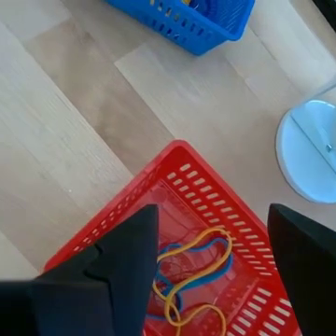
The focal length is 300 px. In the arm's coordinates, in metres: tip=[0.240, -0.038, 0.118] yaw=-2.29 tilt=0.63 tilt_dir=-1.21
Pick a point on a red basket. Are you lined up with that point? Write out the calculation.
Red basket: at (182, 187)
Spot straight below the gripper: (145, 221)
Gap right in the picture ≈ 0.024 m
Gap up in the picture ≈ 0.026 m
Picture right, in the arm's axes = (cos(yaw), sin(yaw)) = (cos(-2.29), sin(-2.29)) = (-0.659, -0.752)
Picture up, in the arm's axes = (-sin(yaw), cos(yaw)) = (0.752, -0.659)
Move = gap right × picture right + gap up × picture up = 0.024 × (-0.659, -0.752) + 0.026 × (0.752, -0.659) = (0.004, -0.035) m
Target = tip + move = (0.240, -0.038) + (0.004, -0.035) = (0.244, -0.073) m
Length of the move = √(0.004² + (-0.035)²) = 0.035 m
Lined up (within 0.02 m)? 0.035 ≥ 0.02, so no
